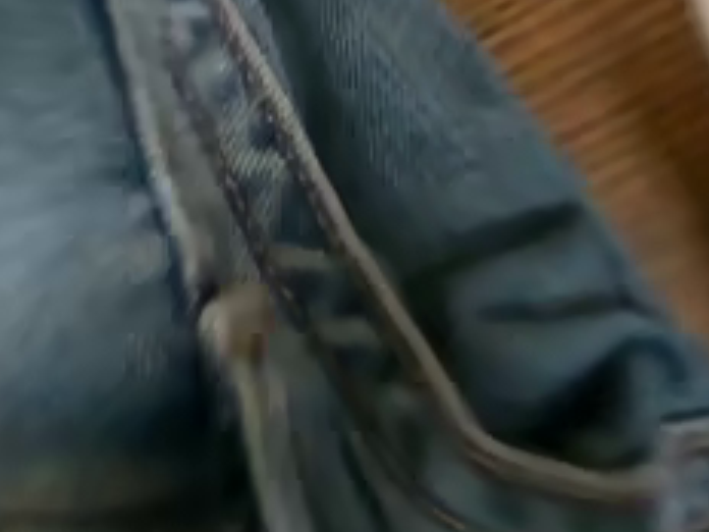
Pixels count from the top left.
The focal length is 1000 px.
**Question:** Camera distance of pixel (x=566, y=41)? Round it.
**Answer:** 5 in

**Question:** does the camera sit more than 8 in from pixel (x=606, y=142)
**Answer:** no

**Question:** How far from the camera would you say pixel (x=255, y=38) is? Round it.
**Answer:** 4 in

**Question:** does pixel (x=689, y=285) exceed 4 in in distance from the camera
**Answer:** yes

**Question:** depth from camera for pixel (x=658, y=4)
Round it.
**Answer:** 5 in

